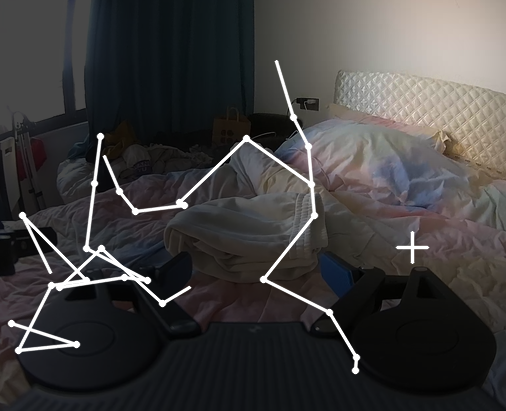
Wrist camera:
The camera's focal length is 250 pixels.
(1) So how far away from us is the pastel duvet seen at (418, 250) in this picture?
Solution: roughly 44.3 centimeters
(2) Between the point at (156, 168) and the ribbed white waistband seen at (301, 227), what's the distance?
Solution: roughly 111.3 centimeters
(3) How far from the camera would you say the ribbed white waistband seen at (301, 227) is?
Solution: roughly 42.2 centimeters
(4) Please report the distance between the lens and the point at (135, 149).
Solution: roughly 126.0 centimeters
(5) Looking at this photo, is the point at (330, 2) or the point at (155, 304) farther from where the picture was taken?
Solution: the point at (330, 2)
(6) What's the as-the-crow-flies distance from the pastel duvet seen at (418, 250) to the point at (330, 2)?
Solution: roughly 160.4 centimeters
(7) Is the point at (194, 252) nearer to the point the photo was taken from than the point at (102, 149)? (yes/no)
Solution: yes
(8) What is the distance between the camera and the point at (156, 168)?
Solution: roughly 131.1 centimeters
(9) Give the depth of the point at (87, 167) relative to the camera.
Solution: roughly 120.9 centimeters
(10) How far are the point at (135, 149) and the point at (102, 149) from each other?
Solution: roughly 24.0 centimeters
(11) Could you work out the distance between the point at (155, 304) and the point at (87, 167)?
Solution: roughly 149.9 centimeters
